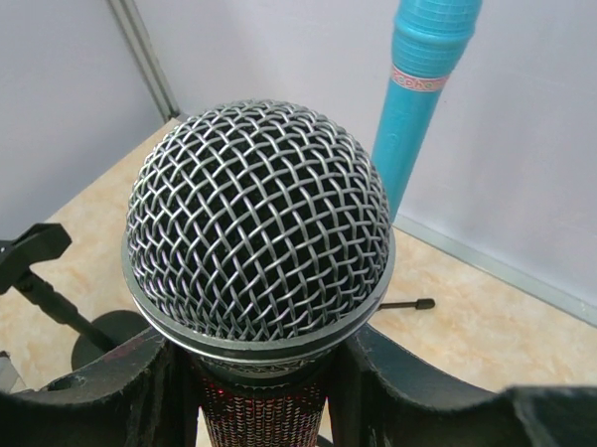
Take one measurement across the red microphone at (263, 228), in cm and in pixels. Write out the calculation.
Physical size ~ 6.9 cm
Edge pixels: (197, 383), (314, 111)
Apparent size = sqrt((314 - 197)**2 + (383 - 111)**2) = 296 px
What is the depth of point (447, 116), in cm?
45.5
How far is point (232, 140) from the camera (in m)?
0.078
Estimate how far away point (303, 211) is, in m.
0.074
